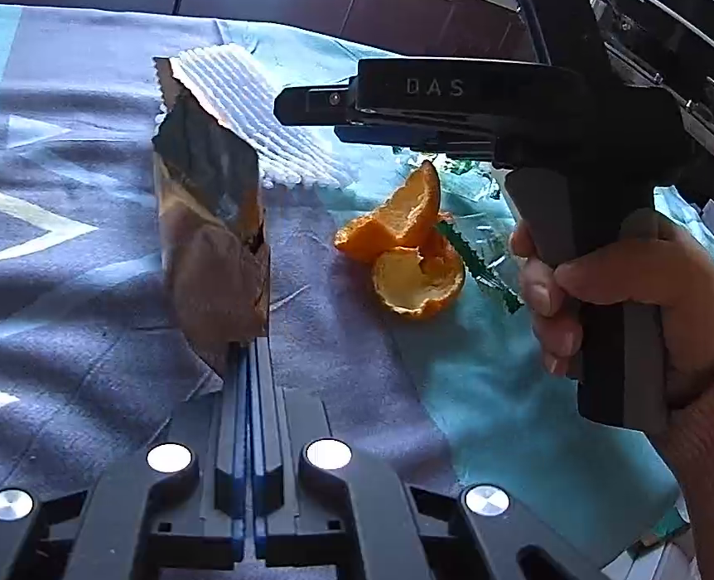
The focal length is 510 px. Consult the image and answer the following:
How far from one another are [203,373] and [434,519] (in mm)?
107

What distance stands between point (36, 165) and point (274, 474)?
18.7 cm

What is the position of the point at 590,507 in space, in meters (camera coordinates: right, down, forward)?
(0.109, 0.098, 0.198)

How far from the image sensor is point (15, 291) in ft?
0.48

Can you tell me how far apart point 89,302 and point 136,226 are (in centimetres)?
4.7

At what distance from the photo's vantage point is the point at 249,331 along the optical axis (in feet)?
0.40

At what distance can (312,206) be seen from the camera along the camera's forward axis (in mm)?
255

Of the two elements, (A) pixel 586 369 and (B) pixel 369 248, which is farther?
(B) pixel 369 248

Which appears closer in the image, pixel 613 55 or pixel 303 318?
pixel 303 318

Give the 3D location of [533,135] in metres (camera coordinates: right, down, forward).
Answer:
(0.063, -0.051, 0.165)

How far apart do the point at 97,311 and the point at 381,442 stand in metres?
0.11

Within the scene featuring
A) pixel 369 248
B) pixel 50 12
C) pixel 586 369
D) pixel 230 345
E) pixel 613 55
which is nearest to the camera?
pixel 230 345

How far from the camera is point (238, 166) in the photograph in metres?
0.11

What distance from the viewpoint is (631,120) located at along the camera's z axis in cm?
15.0

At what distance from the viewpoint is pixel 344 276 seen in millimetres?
229

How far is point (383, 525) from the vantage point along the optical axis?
0.07 meters

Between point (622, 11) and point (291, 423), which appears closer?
point (291, 423)

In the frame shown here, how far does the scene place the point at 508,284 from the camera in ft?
0.92

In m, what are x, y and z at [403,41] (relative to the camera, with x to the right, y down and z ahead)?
(0.114, -0.498, 0.954)

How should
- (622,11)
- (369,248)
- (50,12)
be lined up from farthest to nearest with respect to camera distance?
(622,11), (50,12), (369,248)

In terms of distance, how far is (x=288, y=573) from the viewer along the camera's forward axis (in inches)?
5.17

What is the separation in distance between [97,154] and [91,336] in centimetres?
10.4

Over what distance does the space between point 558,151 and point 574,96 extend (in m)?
0.02
